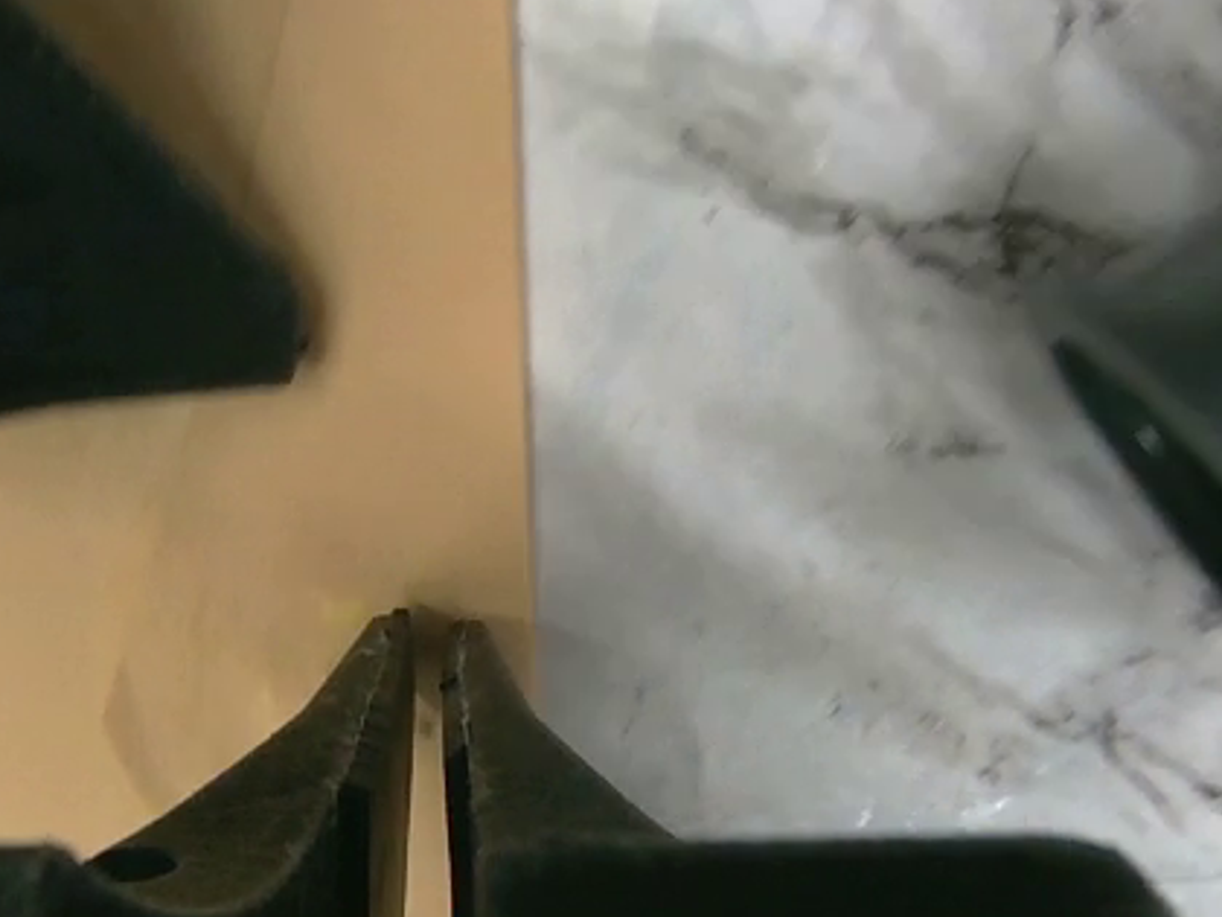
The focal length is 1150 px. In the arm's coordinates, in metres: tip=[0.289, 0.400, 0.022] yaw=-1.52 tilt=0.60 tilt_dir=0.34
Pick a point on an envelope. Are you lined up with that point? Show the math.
Envelope: pixel (80, 604)
Going straight down, the gripper lands at: (438, 631)
Gap right in the picture: about -0.052 m
Gap up in the picture: about 0.001 m
Picture right, in the arm's axes = (cos(yaw), sin(yaw)) = (cos(-1.52), sin(-1.52)) = (0.051, -0.999)
Picture up, in the arm's axes = (-sin(yaw), cos(yaw)) = (0.999, 0.051)
Move = gap right * picture right + gap up * picture up = -0.052 * (0.051, -0.999) + 0.001 * (0.999, 0.051) = (-0.002, 0.052) m
Goal = tip + move = (0.289, 0.400) + (-0.002, 0.052) = (0.287, 0.452) m
Length of the move = sqrt((-0.002)^2 + 0.052^2) = 0.052 m
Lined up (within 0.02 m)? 0.052 >= 0.02, so no
